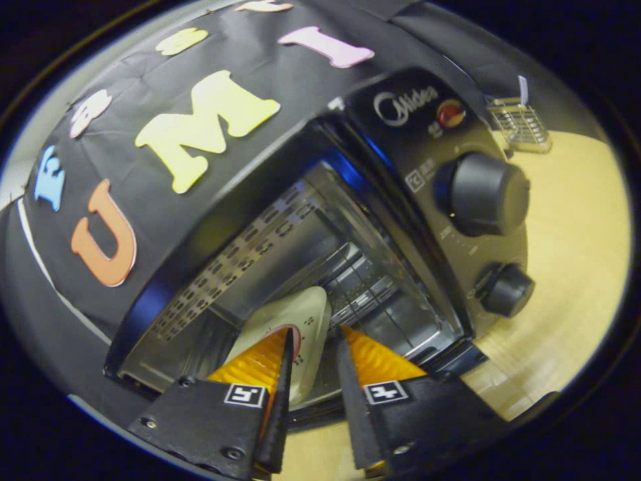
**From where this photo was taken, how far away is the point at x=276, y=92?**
Around 40.2 cm.

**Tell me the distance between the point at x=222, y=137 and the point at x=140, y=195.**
Around 26.6 cm.

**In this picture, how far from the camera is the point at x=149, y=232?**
Estimated at 40.9 cm.

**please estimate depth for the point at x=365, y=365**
Estimated at 7.8 cm.

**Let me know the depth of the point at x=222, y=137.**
Roughly 41.1 cm.

